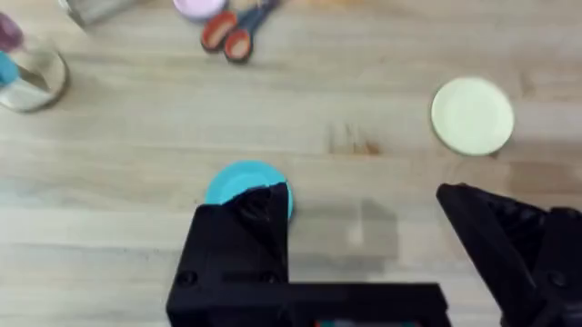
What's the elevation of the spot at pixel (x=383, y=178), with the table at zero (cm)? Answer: 0.0 cm
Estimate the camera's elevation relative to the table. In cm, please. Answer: 44.7 cm
